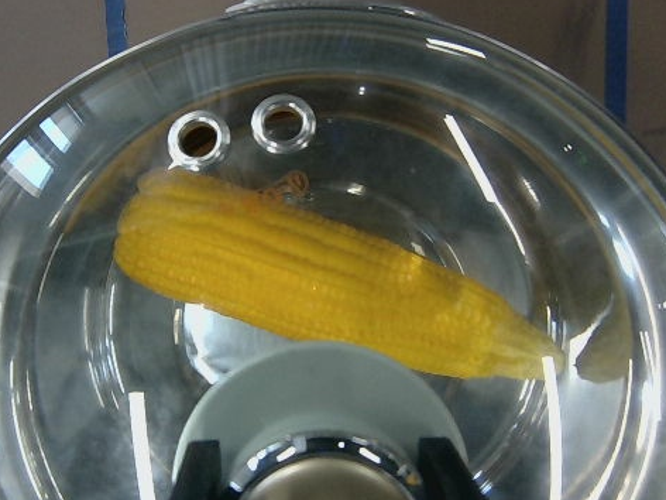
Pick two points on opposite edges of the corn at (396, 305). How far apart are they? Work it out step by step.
Real size ≈ 17.4 cm
Opposite edges: (123, 213), (562, 361)
Size in pixels = sqrt((562 - 123)^2 + (361 - 213)^2) = 463 px
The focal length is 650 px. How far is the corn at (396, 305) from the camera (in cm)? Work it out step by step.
Distance = focal length * real size / size in pixels = 650 * 17.4 / 463 = 24.4 cm
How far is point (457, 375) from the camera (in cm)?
24.9
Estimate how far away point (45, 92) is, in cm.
33.3
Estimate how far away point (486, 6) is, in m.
0.31
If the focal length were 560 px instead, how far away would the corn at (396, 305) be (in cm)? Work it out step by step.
Distance = focal length * real size / size in pixels = 560 * 17.4 / 463 = 21.0 cm
